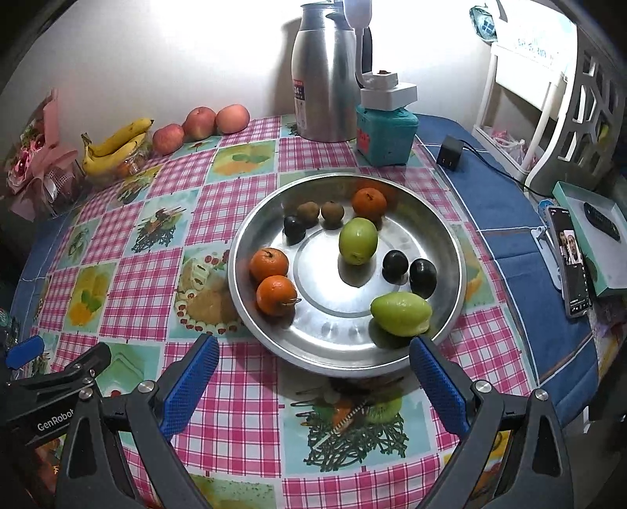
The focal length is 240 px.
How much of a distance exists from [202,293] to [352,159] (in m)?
0.296

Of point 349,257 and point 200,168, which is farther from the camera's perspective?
point 200,168

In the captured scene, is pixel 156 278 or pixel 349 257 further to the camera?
pixel 156 278

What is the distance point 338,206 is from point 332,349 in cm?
15.5

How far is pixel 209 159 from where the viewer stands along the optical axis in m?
0.377

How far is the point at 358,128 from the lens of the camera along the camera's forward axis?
328mm

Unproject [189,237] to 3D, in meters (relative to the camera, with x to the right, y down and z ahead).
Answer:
(-0.161, -0.041, 0.283)

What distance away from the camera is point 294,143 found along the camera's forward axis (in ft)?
1.275

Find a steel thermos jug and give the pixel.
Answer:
(327,82)

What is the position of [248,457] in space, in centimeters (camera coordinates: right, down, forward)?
(-5.1, 14.8, 14.1)

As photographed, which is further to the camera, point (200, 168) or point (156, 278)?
point (200, 168)

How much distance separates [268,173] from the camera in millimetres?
342

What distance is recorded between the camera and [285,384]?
18.4cm

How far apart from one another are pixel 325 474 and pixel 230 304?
7.13 inches

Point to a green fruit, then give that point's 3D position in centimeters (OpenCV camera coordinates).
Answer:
(400, 314), at (7.0, 3.6, 18.2)

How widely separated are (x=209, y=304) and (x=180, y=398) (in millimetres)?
176

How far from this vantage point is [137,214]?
12.72 inches

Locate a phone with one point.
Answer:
[570, 262]

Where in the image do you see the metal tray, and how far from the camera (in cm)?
(450,250), 22.0 cm

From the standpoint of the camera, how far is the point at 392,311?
0.186 metres

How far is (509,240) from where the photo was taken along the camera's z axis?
25.6 centimetres

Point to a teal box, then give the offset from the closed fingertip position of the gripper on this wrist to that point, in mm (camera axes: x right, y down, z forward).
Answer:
[386,135], offset (103, -225, 160)
